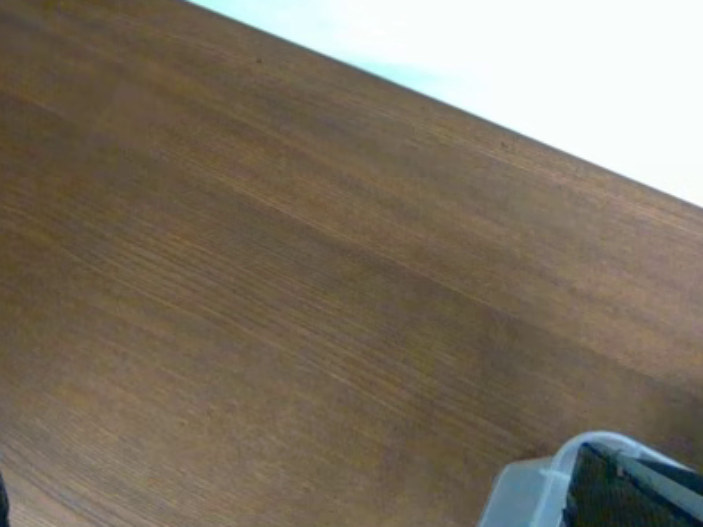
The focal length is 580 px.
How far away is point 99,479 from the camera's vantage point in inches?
15.69

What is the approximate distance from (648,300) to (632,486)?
0.434 m

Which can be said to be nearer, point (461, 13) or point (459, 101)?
point (461, 13)

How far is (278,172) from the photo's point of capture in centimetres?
47.5

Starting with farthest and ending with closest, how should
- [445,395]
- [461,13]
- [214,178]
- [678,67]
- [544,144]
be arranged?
[544,144], [214,178], [445,395], [461,13], [678,67]

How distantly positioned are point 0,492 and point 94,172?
41.7 cm

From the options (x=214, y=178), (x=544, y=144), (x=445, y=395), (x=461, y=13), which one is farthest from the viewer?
(x=544, y=144)

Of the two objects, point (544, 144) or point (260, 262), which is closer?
point (260, 262)

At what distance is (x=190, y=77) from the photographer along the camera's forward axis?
0.492 m

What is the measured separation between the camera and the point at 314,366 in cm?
43.5

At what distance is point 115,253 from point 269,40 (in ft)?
0.752

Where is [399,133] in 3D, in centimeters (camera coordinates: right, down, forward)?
(3.8, -10.8, 49.4)

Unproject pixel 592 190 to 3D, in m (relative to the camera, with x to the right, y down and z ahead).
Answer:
(0.194, -0.059, 0.494)

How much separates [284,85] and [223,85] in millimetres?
52

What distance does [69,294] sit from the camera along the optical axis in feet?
1.418

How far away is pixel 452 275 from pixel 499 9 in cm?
19.0

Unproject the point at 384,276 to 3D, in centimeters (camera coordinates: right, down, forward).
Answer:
(2.4, 1.1, 45.9)

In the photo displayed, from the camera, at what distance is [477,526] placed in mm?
416

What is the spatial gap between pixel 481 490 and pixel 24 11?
55.2cm

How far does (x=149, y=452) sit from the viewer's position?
40.7 centimetres

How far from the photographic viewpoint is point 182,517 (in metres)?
0.398

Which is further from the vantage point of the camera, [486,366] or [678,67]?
[486,366]

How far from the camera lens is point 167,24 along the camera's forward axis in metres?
0.504
